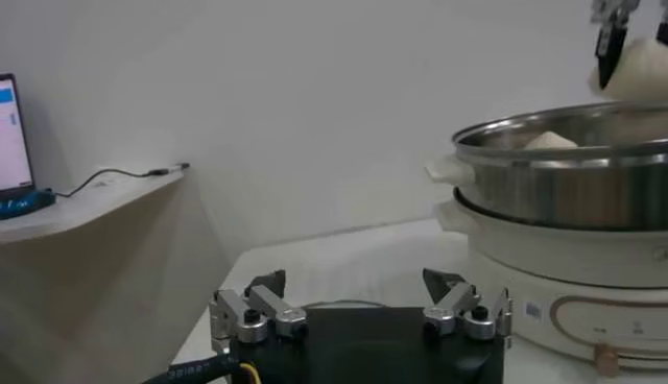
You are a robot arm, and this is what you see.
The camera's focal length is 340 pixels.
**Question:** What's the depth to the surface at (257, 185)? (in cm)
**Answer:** Somewhere near 76.5 centimetres.

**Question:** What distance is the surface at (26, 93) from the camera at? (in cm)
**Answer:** Estimated at 71.6 centimetres.

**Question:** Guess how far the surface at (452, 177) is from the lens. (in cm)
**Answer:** 38.4 centimetres, roughly.

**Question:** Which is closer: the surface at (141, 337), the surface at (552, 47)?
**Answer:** The surface at (552, 47) is nearer.

